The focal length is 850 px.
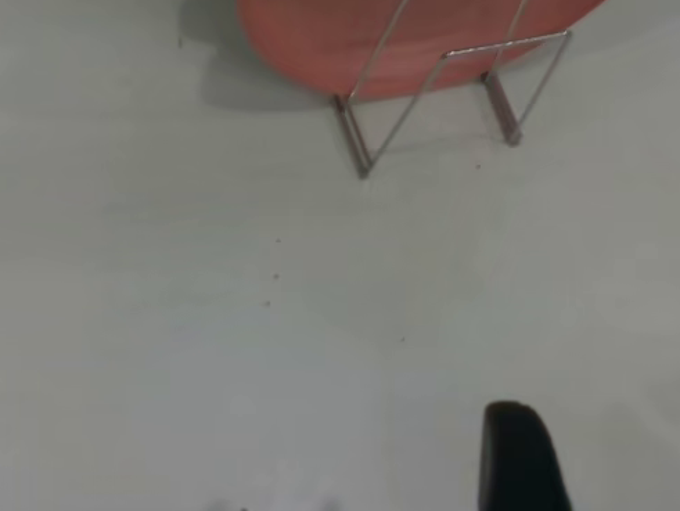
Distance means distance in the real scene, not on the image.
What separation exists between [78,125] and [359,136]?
0.137 meters

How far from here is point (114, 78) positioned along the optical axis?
426 millimetres

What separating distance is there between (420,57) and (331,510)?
228 millimetres

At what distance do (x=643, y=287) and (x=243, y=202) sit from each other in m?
0.208

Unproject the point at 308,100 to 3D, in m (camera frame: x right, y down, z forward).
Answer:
(-0.016, -0.080, 0.438)

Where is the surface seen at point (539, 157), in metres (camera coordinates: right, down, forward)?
(0.106, -0.052, 0.449)

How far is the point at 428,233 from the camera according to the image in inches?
16.72

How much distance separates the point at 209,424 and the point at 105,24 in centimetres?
20.9

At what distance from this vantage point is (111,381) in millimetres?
378

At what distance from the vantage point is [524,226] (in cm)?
43.4

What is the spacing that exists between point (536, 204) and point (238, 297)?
162 millimetres

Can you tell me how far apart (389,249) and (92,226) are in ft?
0.465

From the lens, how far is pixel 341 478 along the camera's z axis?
1.241ft

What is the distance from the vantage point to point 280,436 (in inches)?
14.97

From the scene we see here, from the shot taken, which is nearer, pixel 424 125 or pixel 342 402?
pixel 342 402

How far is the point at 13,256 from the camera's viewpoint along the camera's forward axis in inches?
15.34

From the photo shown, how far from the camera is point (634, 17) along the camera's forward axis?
488 mm

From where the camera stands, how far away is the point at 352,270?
1.351ft

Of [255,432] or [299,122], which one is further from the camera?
[299,122]

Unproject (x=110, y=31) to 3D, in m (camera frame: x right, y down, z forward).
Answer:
(-0.115, -0.113, 0.434)
